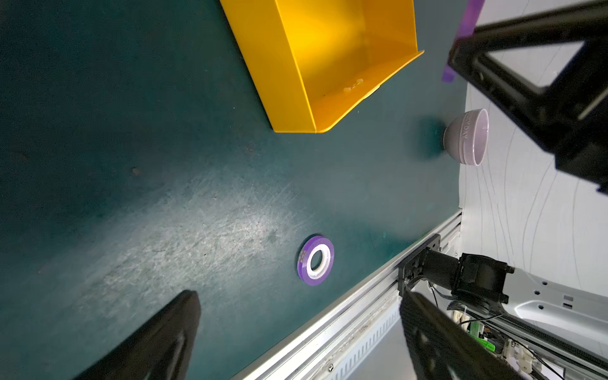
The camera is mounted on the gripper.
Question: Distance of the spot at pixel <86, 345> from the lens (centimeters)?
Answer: 13.1 cm.

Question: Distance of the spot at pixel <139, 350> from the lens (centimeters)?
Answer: 6.5 cm.

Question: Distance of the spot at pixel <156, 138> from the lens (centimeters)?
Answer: 14.1 cm.

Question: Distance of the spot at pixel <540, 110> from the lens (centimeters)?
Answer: 11.6 cm.

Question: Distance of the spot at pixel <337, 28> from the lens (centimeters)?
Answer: 22.8 cm.

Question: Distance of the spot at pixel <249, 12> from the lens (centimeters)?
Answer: 13.8 cm.

